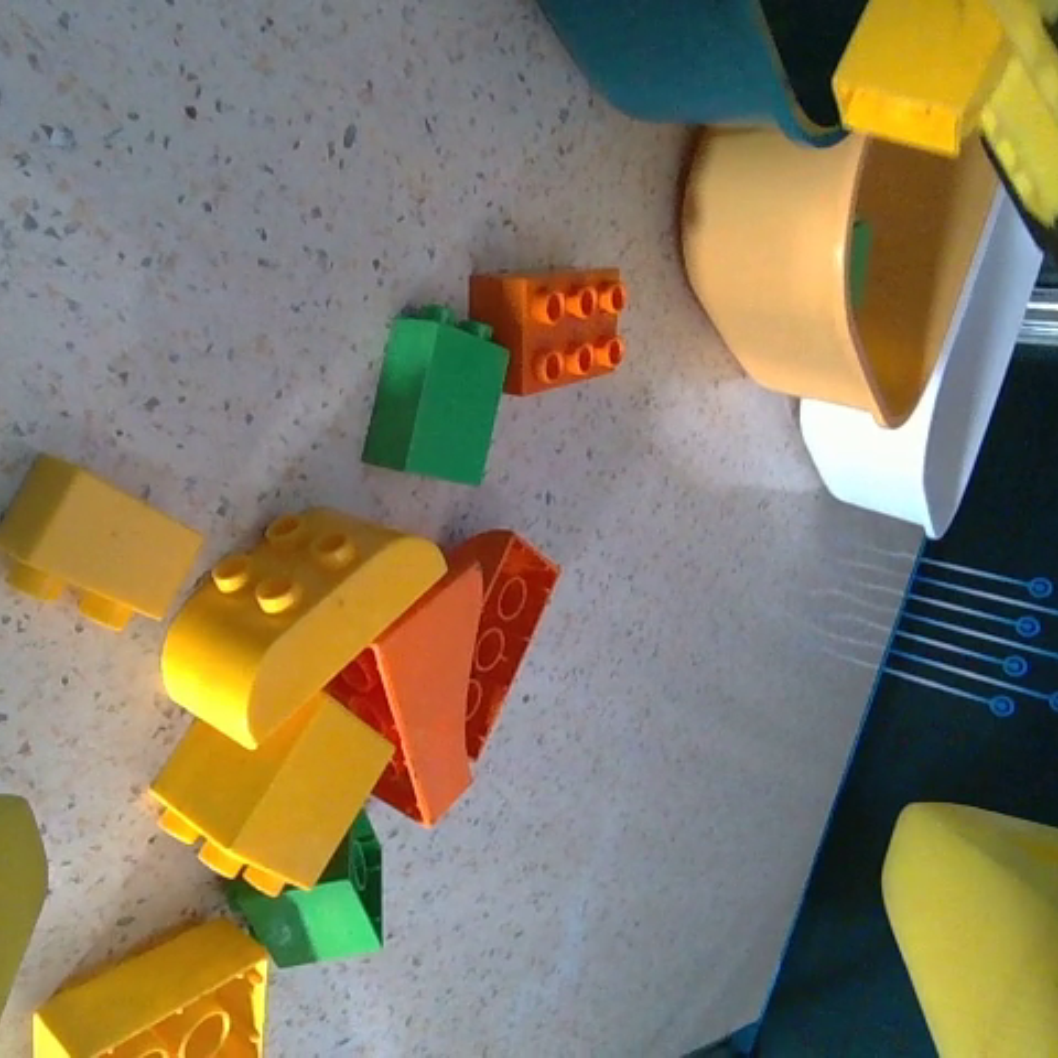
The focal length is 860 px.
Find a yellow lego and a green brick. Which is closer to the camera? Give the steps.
Yellow lego: pixel (76, 530), depth ≈ 15.2 cm
Green brick: pixel (441, 369), depth ≈ 21.4 cm
Compare the depths: 15.2 < 21.4
Answer: yellow lego
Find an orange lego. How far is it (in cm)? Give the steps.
Location: (554, 318)
Opposite edges: (546, 272), (551, 386)
Size in the image = √((551 - 546)² + (386 - 272)²) = 114 px
Real size ≈ 3.1 cm
Depth = focal length · real size / size in the image = 860 · 3.1 / 114 = 23.4 cm
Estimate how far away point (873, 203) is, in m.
0.407
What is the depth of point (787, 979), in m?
0.746
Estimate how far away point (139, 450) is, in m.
0.175
